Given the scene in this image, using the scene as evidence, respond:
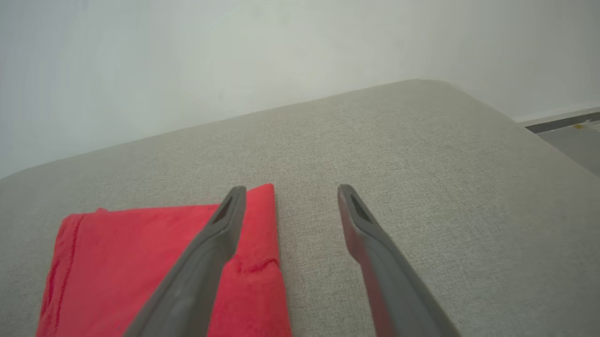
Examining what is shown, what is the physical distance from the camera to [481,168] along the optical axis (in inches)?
9.44

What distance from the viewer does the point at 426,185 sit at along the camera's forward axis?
0.232 m

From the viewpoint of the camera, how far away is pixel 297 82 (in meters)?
0.570

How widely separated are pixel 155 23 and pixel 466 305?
66.9 cm

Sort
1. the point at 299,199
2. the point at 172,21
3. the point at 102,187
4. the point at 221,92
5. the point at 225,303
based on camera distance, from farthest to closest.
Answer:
the point at 221,92, the point at 172,21, the point at 102,187, the point at 299,199, the point at 225,303

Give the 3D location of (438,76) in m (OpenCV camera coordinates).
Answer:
(0.361, -0.285, 0.592)

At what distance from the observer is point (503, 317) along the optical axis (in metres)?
0.150

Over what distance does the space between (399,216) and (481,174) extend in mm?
106

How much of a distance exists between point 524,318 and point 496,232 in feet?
0.219

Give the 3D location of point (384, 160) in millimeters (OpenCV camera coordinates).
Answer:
(98, -29, 267)

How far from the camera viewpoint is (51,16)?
0.431 m

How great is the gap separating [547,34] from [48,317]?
104.7cm

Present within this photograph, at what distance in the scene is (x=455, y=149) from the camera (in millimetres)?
266

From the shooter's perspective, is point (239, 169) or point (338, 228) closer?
point (338, 228)

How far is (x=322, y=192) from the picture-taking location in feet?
0.806

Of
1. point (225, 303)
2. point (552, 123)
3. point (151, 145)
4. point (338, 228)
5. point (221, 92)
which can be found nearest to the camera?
point (225, 303)

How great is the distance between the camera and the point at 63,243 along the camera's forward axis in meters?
0.214

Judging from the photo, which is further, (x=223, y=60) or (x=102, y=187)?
(x=223, y=60)

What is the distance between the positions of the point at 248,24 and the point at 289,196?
438 millimetres

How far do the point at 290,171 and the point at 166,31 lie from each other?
45.7cm

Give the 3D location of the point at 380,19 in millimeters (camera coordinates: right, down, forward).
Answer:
(178, -367, 500)

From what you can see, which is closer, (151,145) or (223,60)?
(151,145)

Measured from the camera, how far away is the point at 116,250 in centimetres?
21.1
